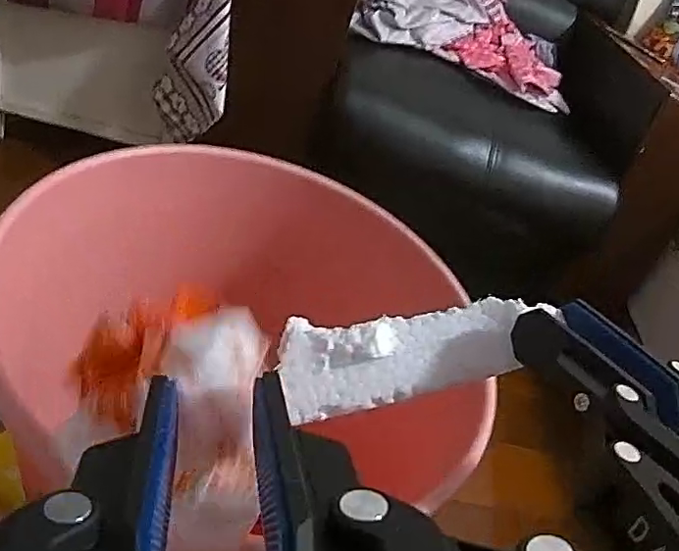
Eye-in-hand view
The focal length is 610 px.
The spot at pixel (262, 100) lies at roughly 88.9 centimetres from the camera.
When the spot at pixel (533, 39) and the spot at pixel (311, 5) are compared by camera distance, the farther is the spot at pixel (533, 39).
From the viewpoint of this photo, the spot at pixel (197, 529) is 14.5 centimetres away.
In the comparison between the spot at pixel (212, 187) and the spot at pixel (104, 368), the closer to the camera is the spot at pixel (104, 368).
